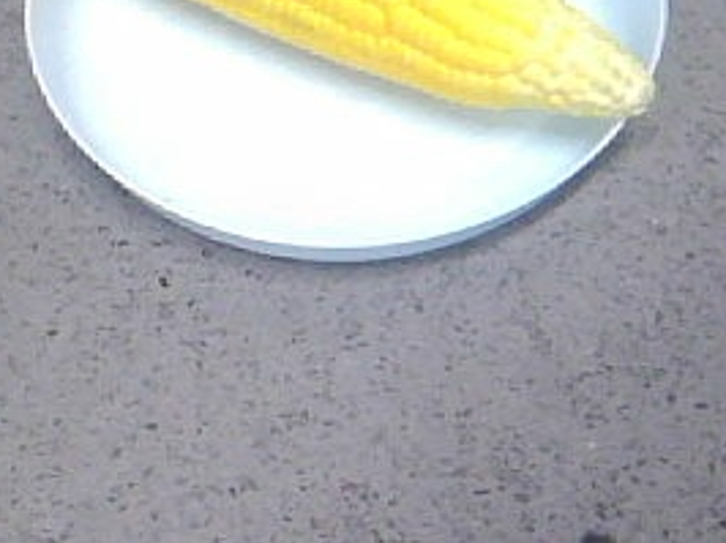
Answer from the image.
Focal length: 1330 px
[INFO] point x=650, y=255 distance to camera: 367 millimetres.
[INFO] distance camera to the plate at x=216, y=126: 385 millimetres.
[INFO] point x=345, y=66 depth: 399 millimetres.
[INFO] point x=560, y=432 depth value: 336 millimetres.
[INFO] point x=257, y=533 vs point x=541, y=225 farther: Point x=541, y=225.
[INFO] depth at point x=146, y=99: 389 millimetres.
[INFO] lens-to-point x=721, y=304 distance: 358 millimetres.
